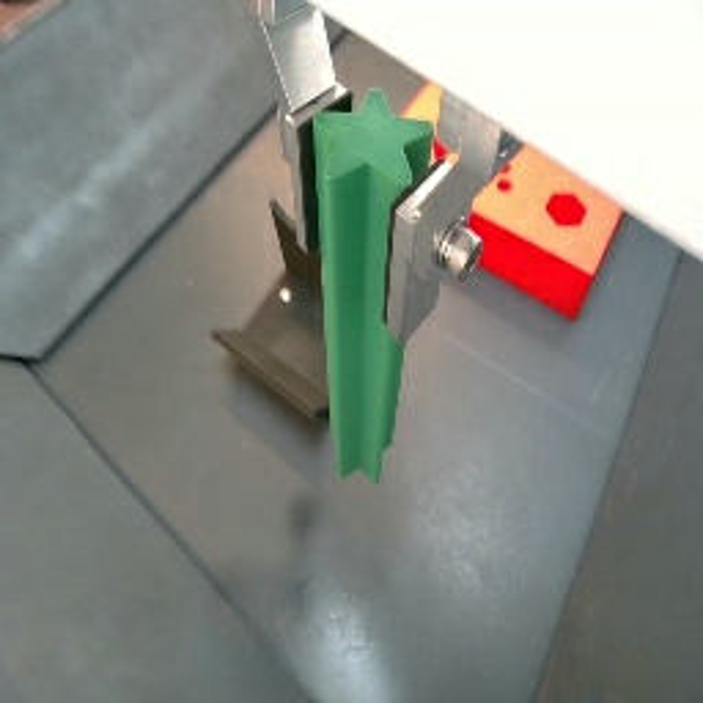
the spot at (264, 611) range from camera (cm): 32.1
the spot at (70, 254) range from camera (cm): 46.9
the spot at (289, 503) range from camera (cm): 35.4
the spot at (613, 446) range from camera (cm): 34.1
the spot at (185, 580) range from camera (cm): 31.6
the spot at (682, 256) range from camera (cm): 40.0
